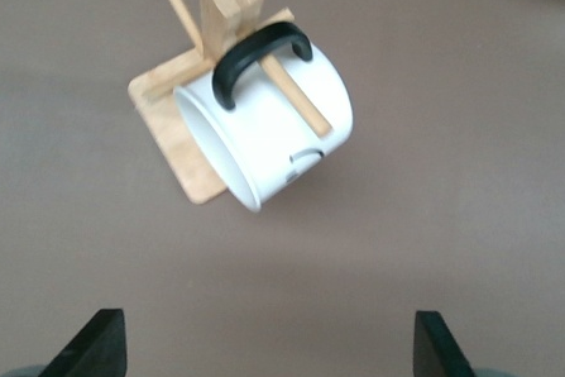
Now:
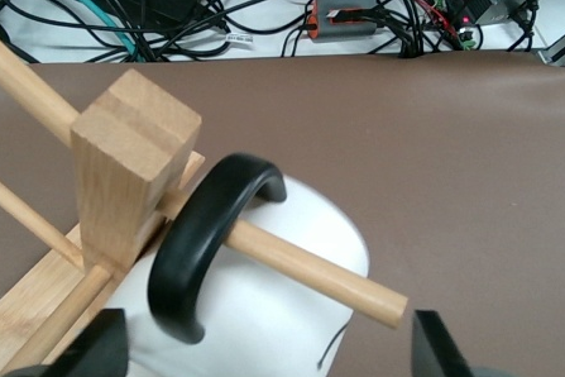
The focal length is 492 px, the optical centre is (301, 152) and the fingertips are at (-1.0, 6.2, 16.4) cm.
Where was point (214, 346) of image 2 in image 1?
[237, 118]
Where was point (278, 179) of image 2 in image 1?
[306, 45]
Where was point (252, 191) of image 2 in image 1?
[282, 44]
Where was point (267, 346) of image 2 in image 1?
[268, 131]
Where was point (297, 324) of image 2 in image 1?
[288, 128]
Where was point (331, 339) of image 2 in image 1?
[307, 147]
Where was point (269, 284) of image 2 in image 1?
[280, 99]
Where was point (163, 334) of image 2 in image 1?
[214, 98]
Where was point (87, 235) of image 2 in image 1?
[203, 37]
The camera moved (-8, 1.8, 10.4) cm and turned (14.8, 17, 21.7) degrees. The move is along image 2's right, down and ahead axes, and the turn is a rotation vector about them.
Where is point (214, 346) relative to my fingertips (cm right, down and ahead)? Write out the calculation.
Same point in image 1: (237, 118)
Lens distortion: small
With the camera's turn undone = (237, 118) rotated by (-14.8, -17, -21.7) degrees = (94, 306)
Disparity in x = 94 - 214 = -120 px
Pixels from centre = 94 - 301 = -207 px
Depth = (focal length × move right - pixels from centre × move ahead) / disparity = (492 × (-8) - (-207) × 10.4) / (-120) = (-3936 - (-2152.8)) / (-120) = -1783.2 / (-120) = 14.9 cm
Right of the camera = (x - centre x) × depth / focal length = (214 - 301) × 14.9 / 492 = -2.6 cm
Down from the camera = (y - centre y) × depth / focal length = (346 - 152) × 14.9 / 492 = 5.9 cm
From the fingertips = (right, down, depth) - fingertips = (-2.6, 5.9, 14.9) - (-1.0, 6.2, 16.4) = (-1.6, -0.3, -1.5) cm
If I closed now, would that point be between the fingertips? yes
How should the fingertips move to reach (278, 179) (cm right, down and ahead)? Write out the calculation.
Same point in image 1: (306, 45)
Lens distortion: small
With the camera's turn undone = (306, 45) rotated by (-14.8, -17, -21.7) degrees = (143, 204)
Disparity in x = 143 - 278 = -135 px
Pixels from centre = 143 - 301 = -158 px
Depth = (focal length × move right - pixels from centre × move ahead) / disparity = (492 × (-8) - (-158) × 10.4) / (-135) = (-3936 - (-1643.2)) / (-135) = -2292.8 / (-135) = 17.0 cm
Right of the camera = (x - centre x) × depth / focal length = (278 - 301) × 17.0 / 492 = -0.8 cm
Down from the camera = (y - centre y) × depth / focal length = (179 - 152) × 17.0 / 492 = 0.9 cm
From the fingertips = (right, down, depth) - fingertips = (-0.8, 0.9, 17.0) - (-1.0, 6.2, 16.4) = (0.2, -5.3, 0.6) cm
If I closed now, would that point be between the fingertips? no
